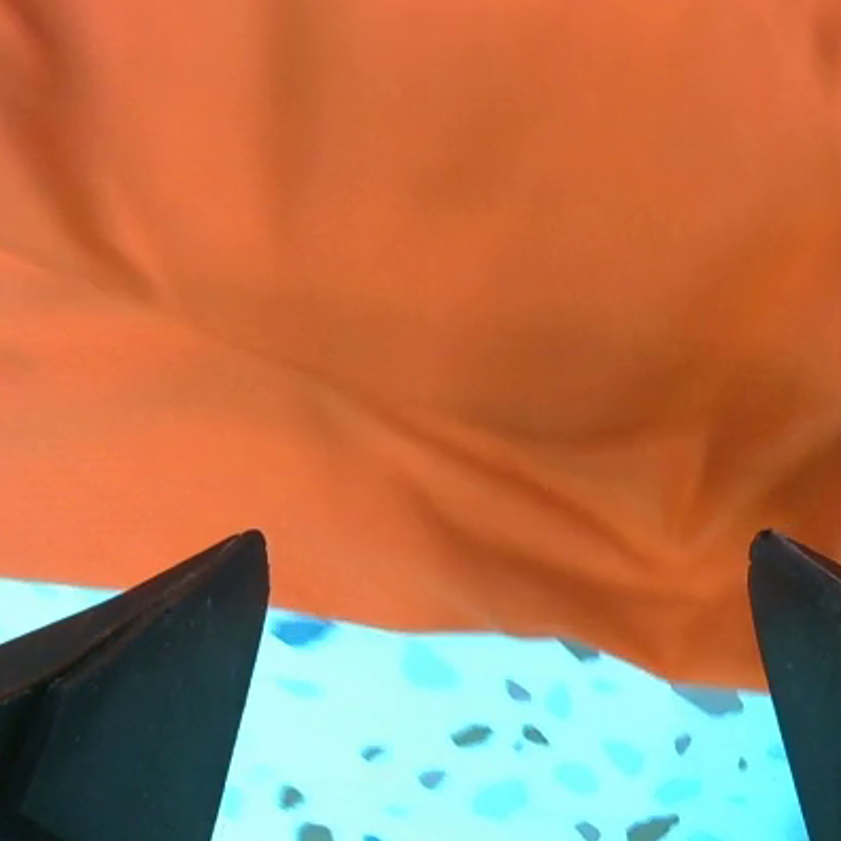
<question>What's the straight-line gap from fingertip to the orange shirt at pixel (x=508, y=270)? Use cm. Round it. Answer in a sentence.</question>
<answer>From the fingertips, the distance to the orange shirt at pixel (x=508, y=270) comes to 7 centimeters.</answer>
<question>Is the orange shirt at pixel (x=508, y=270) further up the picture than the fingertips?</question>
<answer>Yes.</answer>
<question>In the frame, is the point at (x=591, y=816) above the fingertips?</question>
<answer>No.</answer>
